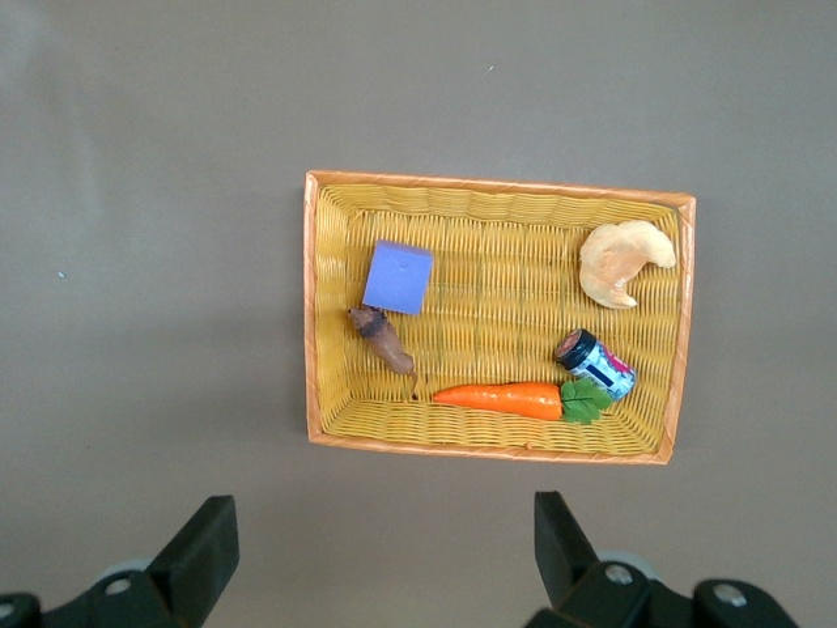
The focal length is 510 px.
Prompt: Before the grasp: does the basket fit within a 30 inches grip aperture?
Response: Yes

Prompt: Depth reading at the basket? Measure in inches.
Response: About 22.5 inches

